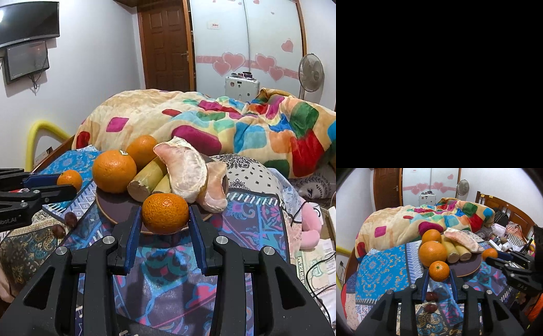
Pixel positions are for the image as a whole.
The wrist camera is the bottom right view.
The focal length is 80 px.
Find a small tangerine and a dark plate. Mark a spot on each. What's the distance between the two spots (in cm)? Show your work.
Small tangerine: at (439, 271), depth ≈ 11.0 cm
Dark plate: at (466, 270), depth ≈ 19.1 cm
Offset across the image ≈ 7.3 cm
Depth offset = 19.1 − 11.0 = 8.1 cm
Distance = √(offset across the image² + depth offset²) = √(7.3² + 8.1²) = 10.9 cm
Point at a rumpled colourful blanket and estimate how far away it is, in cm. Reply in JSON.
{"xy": [416, 222], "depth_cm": 42.4}
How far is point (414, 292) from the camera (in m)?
0.069
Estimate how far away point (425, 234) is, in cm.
22.5
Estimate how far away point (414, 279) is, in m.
0.180
